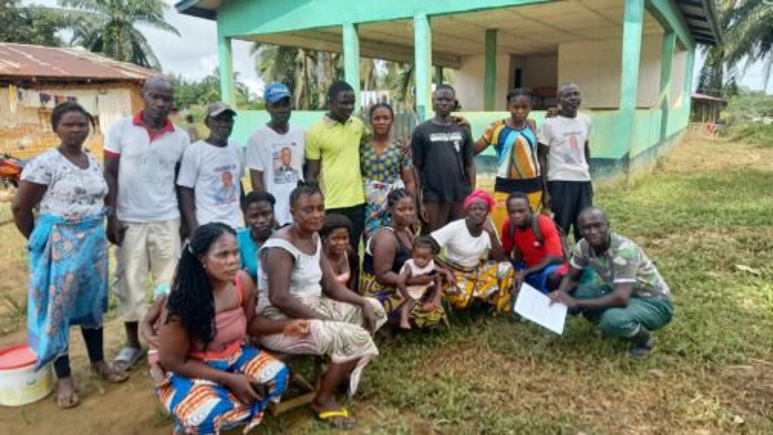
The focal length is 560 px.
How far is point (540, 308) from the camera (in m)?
3.303
